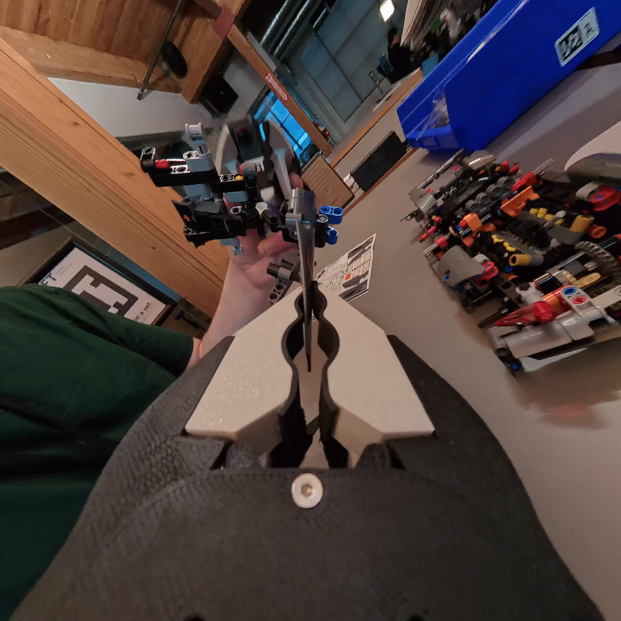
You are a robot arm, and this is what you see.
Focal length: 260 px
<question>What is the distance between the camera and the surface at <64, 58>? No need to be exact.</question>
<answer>2.64m.</answer>
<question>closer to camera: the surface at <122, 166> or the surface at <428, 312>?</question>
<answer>The surface at <428, 312>.</answer>
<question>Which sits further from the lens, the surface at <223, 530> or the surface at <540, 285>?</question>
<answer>The surface at <540, 285>.</answer>
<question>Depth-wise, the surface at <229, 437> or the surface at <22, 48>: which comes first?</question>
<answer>The surface at <229, 437>.</answer>
